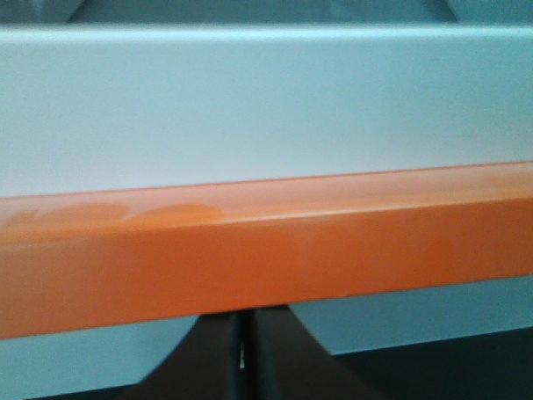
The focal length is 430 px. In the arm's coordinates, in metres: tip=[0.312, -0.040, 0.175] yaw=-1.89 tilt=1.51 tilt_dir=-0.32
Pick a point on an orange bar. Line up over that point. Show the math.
Orange bar: pixel (252, 263)
Spot straight below the gripper: (243, 302)
Gap right in the image ≈ 0.001 m
Gap up in the image ≈ -0.022 m (measured parallel to the ground, though from here the point appears above the landing spot)
Image right, in the arm's axes = (cos(yaw), sin(yaw)) = (cos(-1.89), sin(-1.89)) = (-0.314, -0.949)
Image up, in the arm's axes = (-sin(yaw), cos(yaw)) = (0.949, -0.314)
Move = gap right × image right + gap up × image up = 0.001 × (-0.314, -0.949) + (-0.022) × (0.949, -0.314) = (-0.021, 0.006) m
Target = tip + move = (0.312, -0.040) + (-0.021, 0.006) = (0.291, -0.034) m
Length of the move = √((-0.021)² + 0.006²) = 0.022 m
Lined up to begin with (within 0.02 m)? 0.022 ≥ 0.02, so no
